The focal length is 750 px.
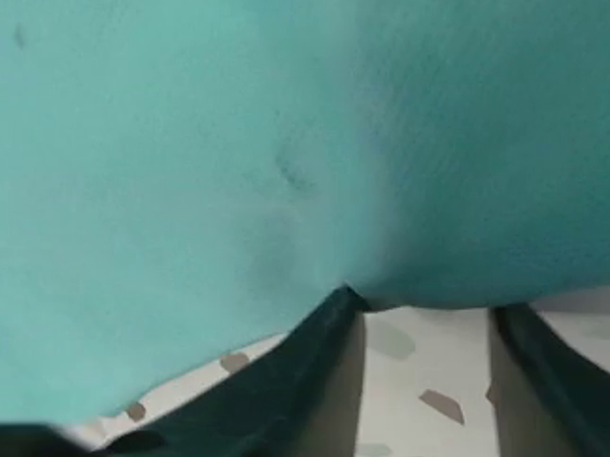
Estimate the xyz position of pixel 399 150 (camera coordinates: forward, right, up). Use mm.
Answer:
(124, 16, 13)

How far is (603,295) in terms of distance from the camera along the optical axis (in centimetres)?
13.8

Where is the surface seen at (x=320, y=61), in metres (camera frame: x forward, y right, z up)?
(0.120, 0.003, 0.027)

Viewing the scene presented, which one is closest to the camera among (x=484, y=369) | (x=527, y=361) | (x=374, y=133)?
(x=527, y=361)

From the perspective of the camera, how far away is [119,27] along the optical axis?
130mm

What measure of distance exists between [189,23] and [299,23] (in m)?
0.019

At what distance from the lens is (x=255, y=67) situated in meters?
0.125

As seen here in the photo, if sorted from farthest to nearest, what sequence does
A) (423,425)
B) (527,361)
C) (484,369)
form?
(423,425)
(484,369)
(527,361)

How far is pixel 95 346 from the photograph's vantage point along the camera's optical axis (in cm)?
19.6

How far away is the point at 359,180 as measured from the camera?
0.433 feet

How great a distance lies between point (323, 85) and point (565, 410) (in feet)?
0.216

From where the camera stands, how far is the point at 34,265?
182 mm

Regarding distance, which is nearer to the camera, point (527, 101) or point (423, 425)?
point (527, 101)

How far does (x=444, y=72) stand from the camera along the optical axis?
0.370 feet

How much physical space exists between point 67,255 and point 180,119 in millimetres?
54

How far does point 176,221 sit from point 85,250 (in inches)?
1.08

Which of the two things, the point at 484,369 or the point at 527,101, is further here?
the point at 484,369

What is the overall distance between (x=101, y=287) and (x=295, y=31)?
0.289 ft

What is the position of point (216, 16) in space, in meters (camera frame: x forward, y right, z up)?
(0.122, -0.014, 0.034)

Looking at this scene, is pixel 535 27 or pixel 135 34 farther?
pixel 135 34

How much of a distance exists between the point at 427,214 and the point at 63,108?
71 millimetres

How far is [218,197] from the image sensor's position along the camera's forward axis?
5.81 inches

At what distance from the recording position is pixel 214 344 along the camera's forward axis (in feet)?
0.596
